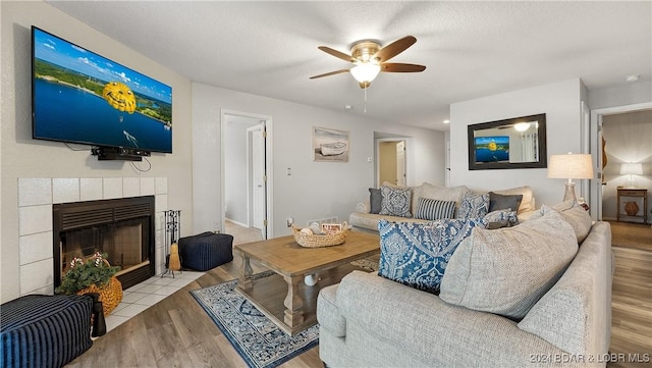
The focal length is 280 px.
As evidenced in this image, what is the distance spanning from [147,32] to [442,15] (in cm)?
246

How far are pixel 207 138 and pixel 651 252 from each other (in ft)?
19.7

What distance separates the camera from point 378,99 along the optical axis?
4.50 m

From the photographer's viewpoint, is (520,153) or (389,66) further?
(520,153)

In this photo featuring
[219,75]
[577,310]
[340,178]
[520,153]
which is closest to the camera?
[577,310]

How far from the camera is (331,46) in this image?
262 centimetres

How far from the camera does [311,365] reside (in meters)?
1.59

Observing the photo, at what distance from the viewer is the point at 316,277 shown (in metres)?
2.55

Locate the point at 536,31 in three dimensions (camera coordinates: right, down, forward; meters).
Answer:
(1.79, -1.30, 2.36)

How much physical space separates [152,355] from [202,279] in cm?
126

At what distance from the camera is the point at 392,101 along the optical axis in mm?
4605

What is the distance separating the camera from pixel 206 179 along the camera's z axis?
381 centimetres

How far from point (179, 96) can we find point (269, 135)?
137 cm

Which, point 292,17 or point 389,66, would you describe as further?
point 389,66

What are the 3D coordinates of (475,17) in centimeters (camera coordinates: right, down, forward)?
(117, -130, 216)

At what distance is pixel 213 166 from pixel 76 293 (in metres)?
2.19

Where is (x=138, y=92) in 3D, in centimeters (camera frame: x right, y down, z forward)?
(-184, -90, 271)

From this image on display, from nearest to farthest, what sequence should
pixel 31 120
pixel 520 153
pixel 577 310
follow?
pixel 577 310 < pixel 31 120 < pixel 520 153

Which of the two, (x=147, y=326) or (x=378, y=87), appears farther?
(x=378, y=87)

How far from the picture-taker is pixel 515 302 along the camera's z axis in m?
0.89

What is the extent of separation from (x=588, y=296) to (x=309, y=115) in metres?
4.52

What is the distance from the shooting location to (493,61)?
2994mm

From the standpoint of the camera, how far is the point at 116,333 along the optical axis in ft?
6.22
